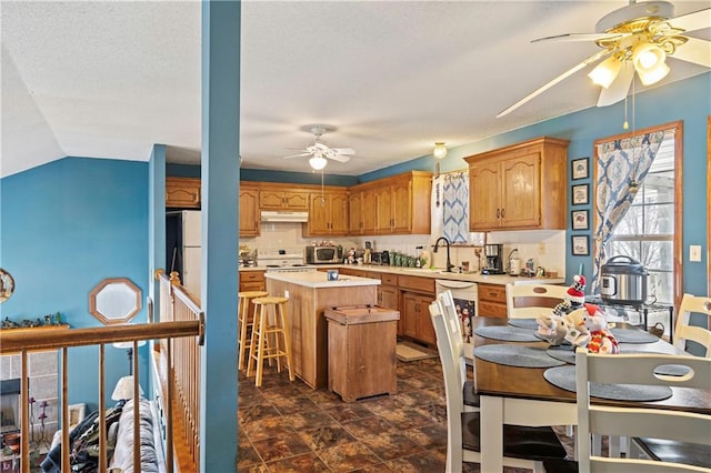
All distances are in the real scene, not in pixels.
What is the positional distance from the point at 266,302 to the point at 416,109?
7.40 ft

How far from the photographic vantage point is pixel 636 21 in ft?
6.29

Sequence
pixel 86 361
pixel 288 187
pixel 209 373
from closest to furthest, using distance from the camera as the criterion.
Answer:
pixel 209 373 → pixel 86 361 → pixel 288 187

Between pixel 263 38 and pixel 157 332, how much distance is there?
1768mm

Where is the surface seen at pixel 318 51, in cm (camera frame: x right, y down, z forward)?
(-24, -118, 274)

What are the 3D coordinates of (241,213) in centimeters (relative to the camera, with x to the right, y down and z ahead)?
(-177, -35, 670)

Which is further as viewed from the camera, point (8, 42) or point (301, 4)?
point (8, 42)

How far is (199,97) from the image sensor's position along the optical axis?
3.64m

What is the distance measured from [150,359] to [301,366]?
8.38ft

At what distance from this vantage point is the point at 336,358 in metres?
3.69

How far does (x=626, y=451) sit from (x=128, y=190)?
6502 mm

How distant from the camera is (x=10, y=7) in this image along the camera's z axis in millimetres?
2207

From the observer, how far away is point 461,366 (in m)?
2.26

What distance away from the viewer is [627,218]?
3764 millimetres

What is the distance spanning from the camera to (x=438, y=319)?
191cm

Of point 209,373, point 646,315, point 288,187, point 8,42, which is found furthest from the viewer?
point 288,187

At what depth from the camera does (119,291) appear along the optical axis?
20.3 ft

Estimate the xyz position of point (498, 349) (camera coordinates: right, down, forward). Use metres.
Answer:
(0.69, 0.54, 2.08)

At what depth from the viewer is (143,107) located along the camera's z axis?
12.8 feet

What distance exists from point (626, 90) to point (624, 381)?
189 centimetres

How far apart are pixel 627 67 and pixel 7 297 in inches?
275

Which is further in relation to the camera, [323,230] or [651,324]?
[323,230]

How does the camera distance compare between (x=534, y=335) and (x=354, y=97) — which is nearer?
(x=534, y=335)
